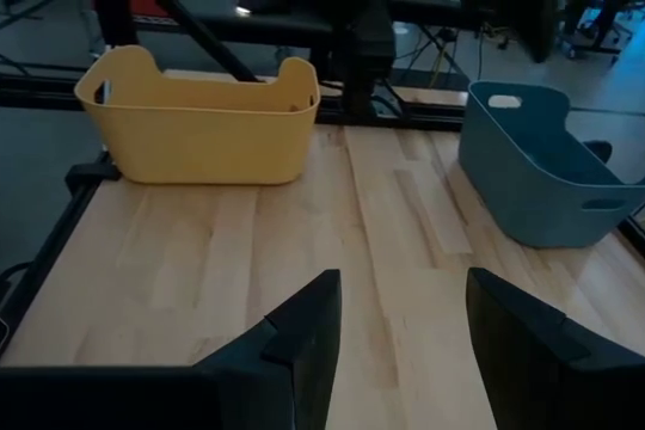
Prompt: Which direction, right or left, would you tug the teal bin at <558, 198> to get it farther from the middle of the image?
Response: Right

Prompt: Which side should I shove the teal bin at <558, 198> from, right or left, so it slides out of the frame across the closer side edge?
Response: Left

